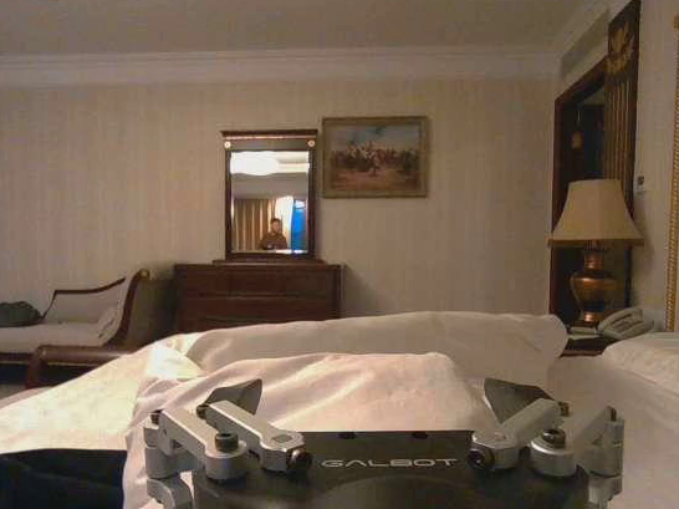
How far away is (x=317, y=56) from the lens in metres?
3.658

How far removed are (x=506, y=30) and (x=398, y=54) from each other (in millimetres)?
759

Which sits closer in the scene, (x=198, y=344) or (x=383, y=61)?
(x=198, y=344)

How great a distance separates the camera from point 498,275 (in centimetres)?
357.4

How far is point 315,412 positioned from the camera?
0.401m

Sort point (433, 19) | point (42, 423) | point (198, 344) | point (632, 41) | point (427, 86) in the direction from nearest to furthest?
point (198, 344) → point (42, 423) → point (632, 41) → point (433, 19) → point (427, 86)

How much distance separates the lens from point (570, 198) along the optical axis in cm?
236.7

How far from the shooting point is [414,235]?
362.4cm

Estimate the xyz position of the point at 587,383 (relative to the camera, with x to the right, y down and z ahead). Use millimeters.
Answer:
(727, 379, 1399)

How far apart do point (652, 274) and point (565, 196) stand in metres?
1.291

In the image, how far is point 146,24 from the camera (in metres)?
3.239

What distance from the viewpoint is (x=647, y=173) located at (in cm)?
228.6

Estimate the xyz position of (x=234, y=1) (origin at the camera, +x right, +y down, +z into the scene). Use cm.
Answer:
(-62.0, -149.0, 295.0)

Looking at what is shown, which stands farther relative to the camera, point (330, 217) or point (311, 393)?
point (330, 217)

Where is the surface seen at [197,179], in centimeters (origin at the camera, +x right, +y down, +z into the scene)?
(-107.2, -56.1, 373.1)

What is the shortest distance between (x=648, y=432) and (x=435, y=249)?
2622 mm

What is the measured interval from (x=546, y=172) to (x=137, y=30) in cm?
298.9

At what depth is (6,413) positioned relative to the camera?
1.003 meters

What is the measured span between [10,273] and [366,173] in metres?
2.861

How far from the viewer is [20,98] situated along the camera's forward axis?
3807mm

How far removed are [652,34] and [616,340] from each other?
4.794 ft

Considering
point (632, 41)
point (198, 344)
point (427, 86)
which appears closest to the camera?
point (198, 344)

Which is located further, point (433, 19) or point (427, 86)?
point (427, 86)
